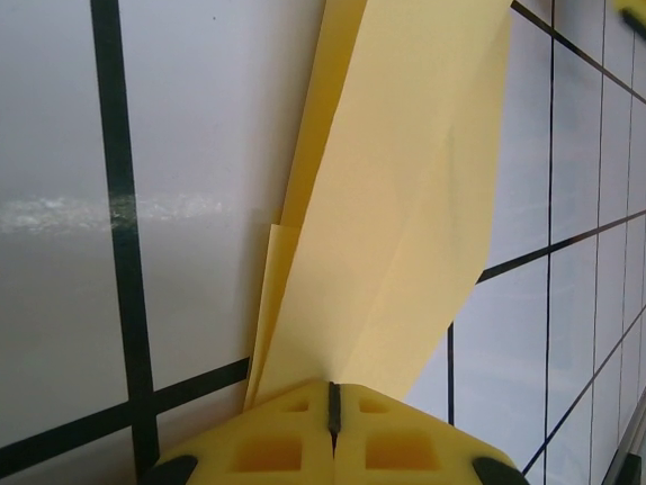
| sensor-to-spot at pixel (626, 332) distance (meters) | 0.385 |
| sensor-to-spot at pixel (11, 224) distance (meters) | 0.056 |
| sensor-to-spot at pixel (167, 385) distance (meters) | 0.072 |
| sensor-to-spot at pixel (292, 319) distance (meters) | 0.088 |
